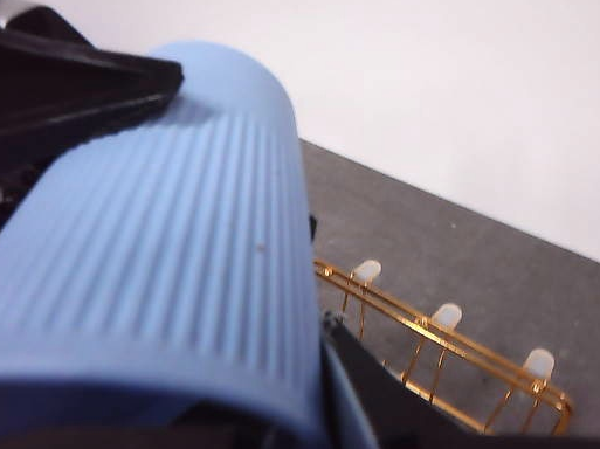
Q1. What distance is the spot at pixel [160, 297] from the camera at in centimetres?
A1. 9.2 cm

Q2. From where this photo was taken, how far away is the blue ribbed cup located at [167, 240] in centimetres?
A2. 10.1 cm

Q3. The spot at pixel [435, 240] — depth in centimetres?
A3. 73.2 cm

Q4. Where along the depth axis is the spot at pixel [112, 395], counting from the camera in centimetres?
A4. 14.4 cm

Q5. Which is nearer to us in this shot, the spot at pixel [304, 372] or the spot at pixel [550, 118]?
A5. the spot at pixel [304, 372]

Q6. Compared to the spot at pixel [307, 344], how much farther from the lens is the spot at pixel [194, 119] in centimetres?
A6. 3.6 cm

